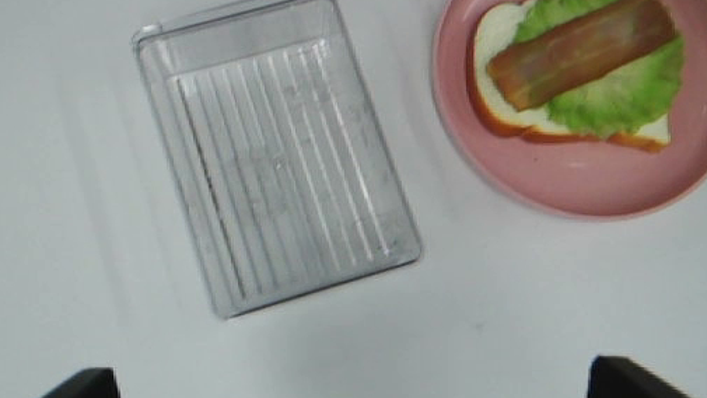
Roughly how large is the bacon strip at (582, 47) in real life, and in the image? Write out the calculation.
True span: about 12.5 cm
Edge pixels: (498, 88), (665, 8)
Span in pixels = sqrt((665 - 498)^2 + (88 - 8)^2) = 185 px
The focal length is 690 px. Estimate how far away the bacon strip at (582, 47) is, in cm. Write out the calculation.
Distance from the camera = focal length * true span / span in pixels = 690 * 12.5 / 185 = 46.6 cm
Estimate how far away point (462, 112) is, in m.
0.48
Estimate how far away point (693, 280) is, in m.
0.47
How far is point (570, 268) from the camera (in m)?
0.47
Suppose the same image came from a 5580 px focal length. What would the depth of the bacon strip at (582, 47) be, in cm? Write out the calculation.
Distance from the camera = focal length * true span / span in pixels = 5580 * 12.5 / 185 = 377.0 cm
